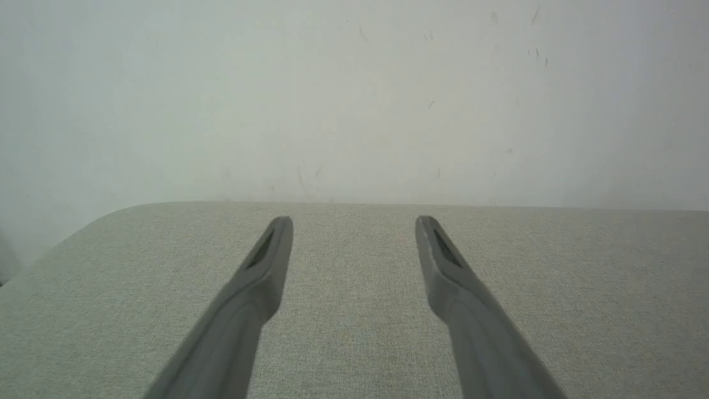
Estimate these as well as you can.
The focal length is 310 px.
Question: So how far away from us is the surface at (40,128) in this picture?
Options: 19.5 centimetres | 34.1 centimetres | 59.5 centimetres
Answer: 59.5 centimetres

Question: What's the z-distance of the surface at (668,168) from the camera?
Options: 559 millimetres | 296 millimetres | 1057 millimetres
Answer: 559 millimetres

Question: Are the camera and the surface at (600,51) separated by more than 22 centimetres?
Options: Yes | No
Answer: Yes

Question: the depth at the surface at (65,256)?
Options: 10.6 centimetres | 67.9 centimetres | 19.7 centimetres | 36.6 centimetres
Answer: 36.6 centimetres

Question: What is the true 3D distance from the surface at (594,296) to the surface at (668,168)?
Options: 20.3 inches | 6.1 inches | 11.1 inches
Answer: 20.3 inches

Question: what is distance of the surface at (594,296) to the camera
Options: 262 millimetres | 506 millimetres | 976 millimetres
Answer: 262 millimetres

